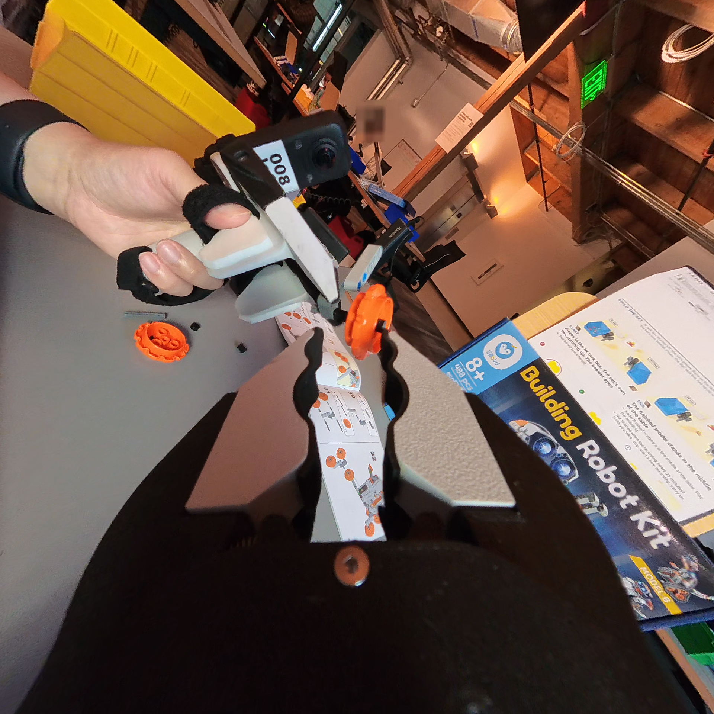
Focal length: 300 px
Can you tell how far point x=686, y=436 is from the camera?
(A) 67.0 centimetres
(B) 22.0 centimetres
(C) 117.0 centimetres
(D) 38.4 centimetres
D

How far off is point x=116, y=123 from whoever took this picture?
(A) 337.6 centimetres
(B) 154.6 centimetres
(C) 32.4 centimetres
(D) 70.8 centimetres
C

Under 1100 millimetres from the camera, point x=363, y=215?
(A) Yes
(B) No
B

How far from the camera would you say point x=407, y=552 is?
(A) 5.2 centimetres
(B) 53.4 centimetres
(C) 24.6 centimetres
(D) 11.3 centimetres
A

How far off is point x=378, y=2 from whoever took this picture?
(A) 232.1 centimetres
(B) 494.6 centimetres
B

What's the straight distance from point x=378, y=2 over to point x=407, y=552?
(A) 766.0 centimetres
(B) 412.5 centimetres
A

